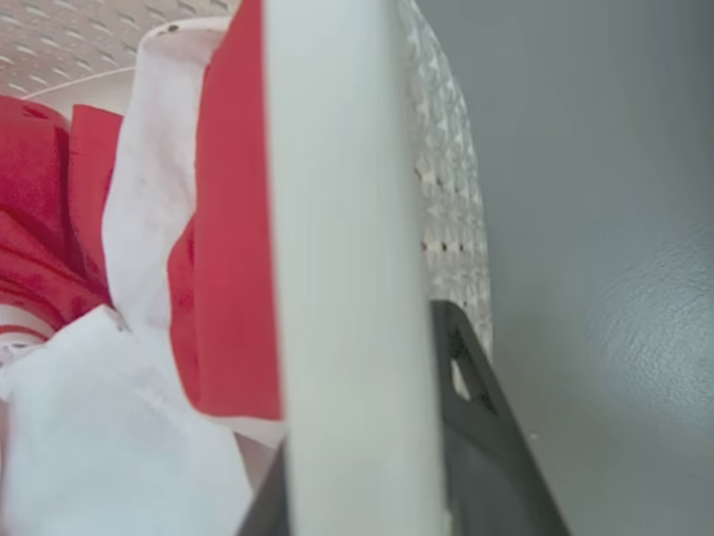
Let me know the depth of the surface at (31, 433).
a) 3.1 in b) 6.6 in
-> b
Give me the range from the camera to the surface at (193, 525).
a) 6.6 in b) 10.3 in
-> a
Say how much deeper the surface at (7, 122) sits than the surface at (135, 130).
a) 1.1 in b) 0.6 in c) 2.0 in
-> a
